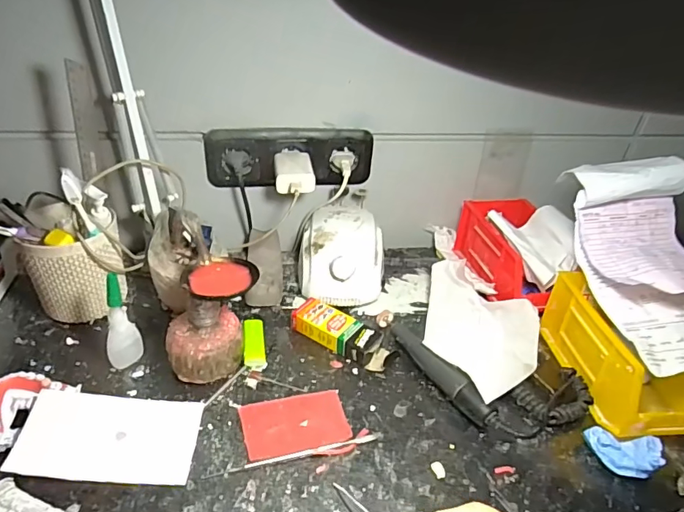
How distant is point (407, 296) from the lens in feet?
2.031

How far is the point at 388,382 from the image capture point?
0.499 m

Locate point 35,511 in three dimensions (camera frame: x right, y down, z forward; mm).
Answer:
(-222, 185, 346)

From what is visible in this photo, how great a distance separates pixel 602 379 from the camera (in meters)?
0.468

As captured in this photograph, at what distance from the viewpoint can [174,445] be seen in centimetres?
41.6

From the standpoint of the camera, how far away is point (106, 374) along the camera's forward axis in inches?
18.93

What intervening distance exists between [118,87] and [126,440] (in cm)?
33.9

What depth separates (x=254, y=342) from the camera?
0.521 metres

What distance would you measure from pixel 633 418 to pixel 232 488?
35.8cm

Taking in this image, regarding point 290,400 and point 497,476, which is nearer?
point 497,476

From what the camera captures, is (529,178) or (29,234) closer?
(29,234)

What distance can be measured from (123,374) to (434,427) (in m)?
0.315

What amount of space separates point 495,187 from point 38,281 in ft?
2.001

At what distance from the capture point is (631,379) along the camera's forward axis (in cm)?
43.0

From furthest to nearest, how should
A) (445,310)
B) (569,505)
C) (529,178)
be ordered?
1. (529,178)
2. (445,310)
3. (569,505)

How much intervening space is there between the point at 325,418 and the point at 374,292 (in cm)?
18.2

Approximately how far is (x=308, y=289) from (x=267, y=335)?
0.077 meters

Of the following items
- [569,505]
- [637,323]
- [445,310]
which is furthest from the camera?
[445,310]

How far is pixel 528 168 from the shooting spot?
0.732m

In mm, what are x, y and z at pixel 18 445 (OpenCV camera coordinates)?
(-266, 156, 393)

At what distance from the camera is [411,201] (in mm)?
725

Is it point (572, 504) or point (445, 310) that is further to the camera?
point (445, 310)

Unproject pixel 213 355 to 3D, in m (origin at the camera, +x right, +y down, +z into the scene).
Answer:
(-0.124, 0.096, 0.464)
